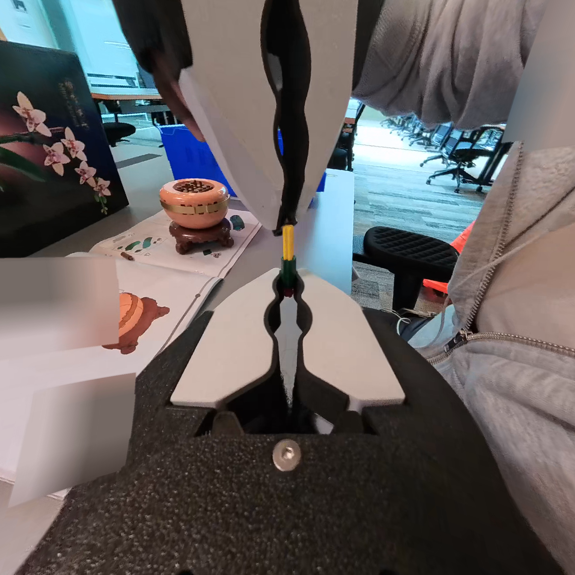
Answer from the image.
**Which sits further from the lens, pixel (x=380, y=177) or pixel (x=339, y=407)?**
Pixel (x=380, y=177).

**what's the real distance pixel (x=6, y=75) to pixel (x=211, y=286)**
Just about 28.7 cm.

**Tell me how far it is between pixel (x=337, y=14) and pixel (x=485, y=20).**
Around 20.9 cm, point to point.

**Give me the depth of pixel (x=485, y=20).**
Approximately 18.7 cm.

**Distance from pixel (x=380, y=177) to pixel (x=482, y=251)?**
Roughly 362.4 cm in a straight line.

**How far into the scene is pixel (x=337, y=14), counting from the camera?**
8.1 cm, roughly.

